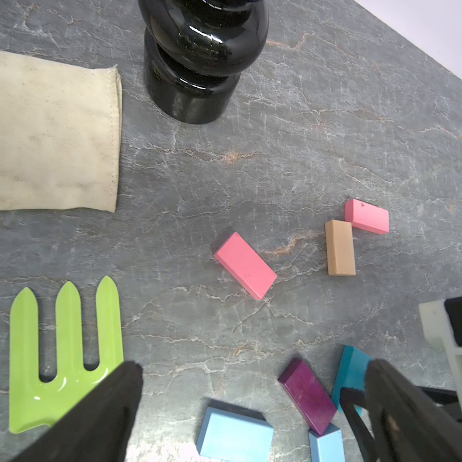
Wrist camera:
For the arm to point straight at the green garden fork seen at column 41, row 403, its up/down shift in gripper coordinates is 0.093 m down.
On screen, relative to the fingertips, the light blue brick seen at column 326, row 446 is lower.
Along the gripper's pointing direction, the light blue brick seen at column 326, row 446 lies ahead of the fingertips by 0.066 m.
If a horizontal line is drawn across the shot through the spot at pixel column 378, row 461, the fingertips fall above it.
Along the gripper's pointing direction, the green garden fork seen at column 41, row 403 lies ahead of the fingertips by 0.046 m.
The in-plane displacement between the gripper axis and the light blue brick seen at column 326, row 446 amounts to 0.073 m to the right and 0.190 m down.
